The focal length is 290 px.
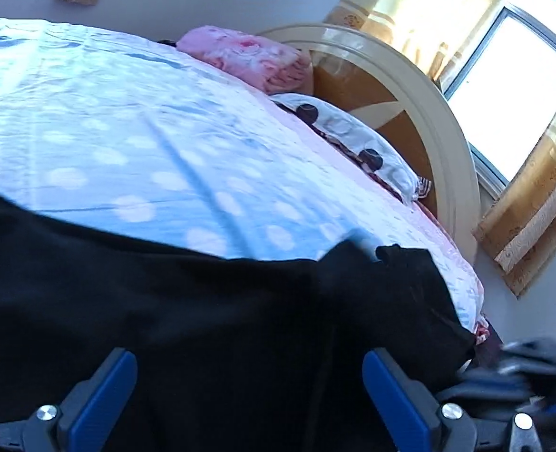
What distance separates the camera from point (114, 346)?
9.9 centimetres

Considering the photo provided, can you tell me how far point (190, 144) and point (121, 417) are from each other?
29.6 cm

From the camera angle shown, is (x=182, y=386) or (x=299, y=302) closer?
(x=182, y=386)

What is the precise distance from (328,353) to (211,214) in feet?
0.465

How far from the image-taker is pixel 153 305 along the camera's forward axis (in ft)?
0.422

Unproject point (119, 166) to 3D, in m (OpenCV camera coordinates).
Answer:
(-0.131, -0.055, 0.217)

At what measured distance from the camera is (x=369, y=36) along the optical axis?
1.175 m

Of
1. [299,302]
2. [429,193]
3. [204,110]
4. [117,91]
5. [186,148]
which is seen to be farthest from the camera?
[429,193]

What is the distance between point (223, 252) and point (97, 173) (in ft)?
0.392

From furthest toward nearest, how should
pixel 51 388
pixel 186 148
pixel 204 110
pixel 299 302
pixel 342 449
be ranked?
pixel 204 110 → pixel 186 148 → pixel 299 302 → pixel 342 449 → pixel 51 388

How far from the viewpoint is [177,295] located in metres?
0.143

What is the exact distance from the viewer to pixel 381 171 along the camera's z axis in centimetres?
86.7

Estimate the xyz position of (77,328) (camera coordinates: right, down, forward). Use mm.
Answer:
(-81, 39, 92)

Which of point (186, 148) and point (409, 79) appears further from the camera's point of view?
point (409, 79)

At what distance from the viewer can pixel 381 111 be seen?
118.9 centimetres

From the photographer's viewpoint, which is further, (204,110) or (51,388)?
(204,110)

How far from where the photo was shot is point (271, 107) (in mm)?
871

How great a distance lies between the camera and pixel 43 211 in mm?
137

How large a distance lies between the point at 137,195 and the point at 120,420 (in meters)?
0.161

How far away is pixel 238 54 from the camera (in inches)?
43.15

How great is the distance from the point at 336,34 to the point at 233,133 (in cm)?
126.7

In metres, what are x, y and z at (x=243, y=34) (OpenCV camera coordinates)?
(-0.132, -0.929, 1.171)

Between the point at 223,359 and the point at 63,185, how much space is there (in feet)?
0.529
